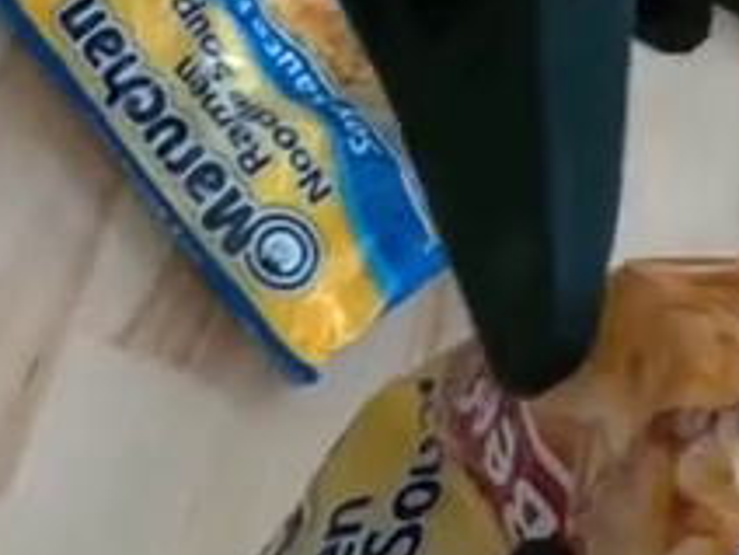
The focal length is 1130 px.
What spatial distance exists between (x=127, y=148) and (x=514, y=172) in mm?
219

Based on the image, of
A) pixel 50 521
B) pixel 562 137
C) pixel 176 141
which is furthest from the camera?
pixel 176 141

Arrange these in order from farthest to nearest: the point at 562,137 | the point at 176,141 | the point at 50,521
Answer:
1. the point at 176,141
2. the point at 50,521
3. the point at 562,137

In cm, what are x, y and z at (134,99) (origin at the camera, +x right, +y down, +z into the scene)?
(-5.9, -4.5, 31.0)

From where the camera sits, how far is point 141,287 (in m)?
0.311

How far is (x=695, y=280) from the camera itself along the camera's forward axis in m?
0.100

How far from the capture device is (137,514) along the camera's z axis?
0.278 m

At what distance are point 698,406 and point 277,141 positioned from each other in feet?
0.758

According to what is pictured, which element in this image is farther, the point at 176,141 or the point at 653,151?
the point at 653,151

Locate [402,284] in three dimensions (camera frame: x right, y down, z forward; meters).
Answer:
(0.010, 0.002, 0.320)

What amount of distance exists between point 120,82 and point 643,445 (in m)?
0.247

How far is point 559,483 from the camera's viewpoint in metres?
0.098

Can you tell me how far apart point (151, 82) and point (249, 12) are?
3.6 cm

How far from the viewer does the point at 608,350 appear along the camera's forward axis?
9.8 cm

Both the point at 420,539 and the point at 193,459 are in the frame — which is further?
the point at 193,459

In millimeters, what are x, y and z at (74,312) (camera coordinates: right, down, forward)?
(-73, 10, 299)

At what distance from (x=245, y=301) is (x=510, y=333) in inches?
8.04

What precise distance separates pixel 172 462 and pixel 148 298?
1.82 inches

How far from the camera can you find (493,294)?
10.8cm

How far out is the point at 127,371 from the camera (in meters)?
0.296

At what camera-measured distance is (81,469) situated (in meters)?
0.278

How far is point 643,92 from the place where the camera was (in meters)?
0.456

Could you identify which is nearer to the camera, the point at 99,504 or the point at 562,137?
the point at 562,137
